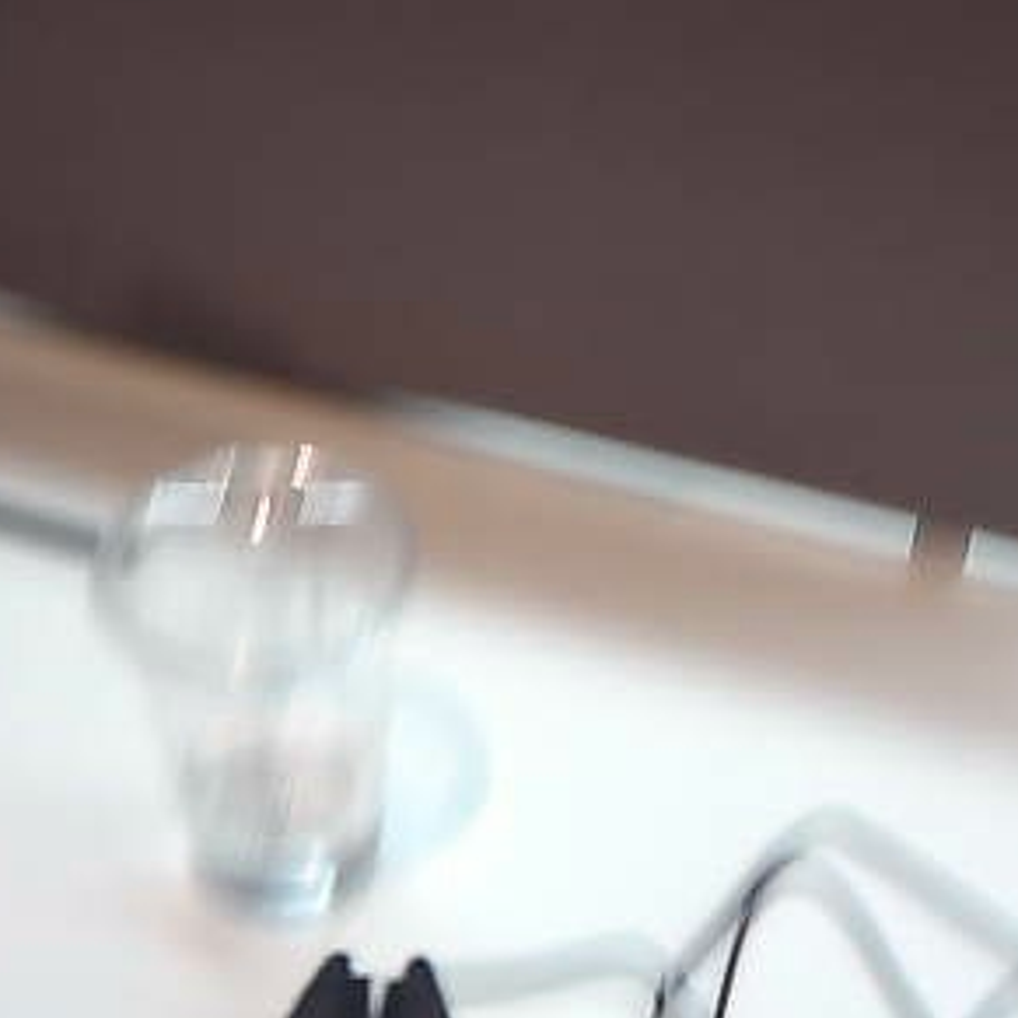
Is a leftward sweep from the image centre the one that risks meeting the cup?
yes
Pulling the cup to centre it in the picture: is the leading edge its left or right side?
right
